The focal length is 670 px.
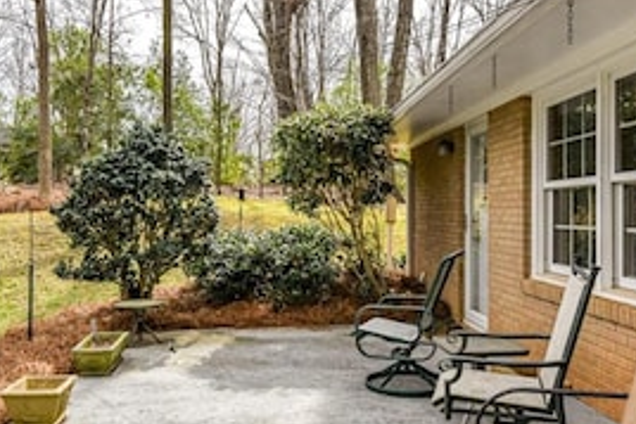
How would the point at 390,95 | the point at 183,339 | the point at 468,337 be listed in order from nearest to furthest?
the point at 468,337, the point at 183,339, the point at 390,95

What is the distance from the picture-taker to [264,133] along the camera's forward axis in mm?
31392

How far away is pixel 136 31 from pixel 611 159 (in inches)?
914

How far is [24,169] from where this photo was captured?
25.6 metres

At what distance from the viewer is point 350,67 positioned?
2387 centimetres

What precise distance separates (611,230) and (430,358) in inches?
75.9

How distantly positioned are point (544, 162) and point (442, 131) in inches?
125

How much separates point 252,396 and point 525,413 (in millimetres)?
1987

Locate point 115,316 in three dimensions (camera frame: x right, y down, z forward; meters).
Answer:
(-2.38, 1.21, 7.60)

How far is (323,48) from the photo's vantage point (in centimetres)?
2586

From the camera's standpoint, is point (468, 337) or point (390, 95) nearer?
point (468, 337)

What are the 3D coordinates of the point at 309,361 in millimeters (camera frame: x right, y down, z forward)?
(-103, 1356, 6126)

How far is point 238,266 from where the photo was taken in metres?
8.75

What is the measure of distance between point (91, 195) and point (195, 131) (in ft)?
67.1

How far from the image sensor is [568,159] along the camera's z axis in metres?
5.51

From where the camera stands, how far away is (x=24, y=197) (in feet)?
48.4

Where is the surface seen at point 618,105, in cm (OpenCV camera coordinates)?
(200, -73, 477)

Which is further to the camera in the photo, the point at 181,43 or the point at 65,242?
the point at 181,43

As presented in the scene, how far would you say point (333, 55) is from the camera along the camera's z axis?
26.1 metres

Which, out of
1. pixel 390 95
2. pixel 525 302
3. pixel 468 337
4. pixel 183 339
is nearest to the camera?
pixel 468 337

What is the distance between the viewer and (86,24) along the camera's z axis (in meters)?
25.1

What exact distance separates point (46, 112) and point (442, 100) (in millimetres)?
9705
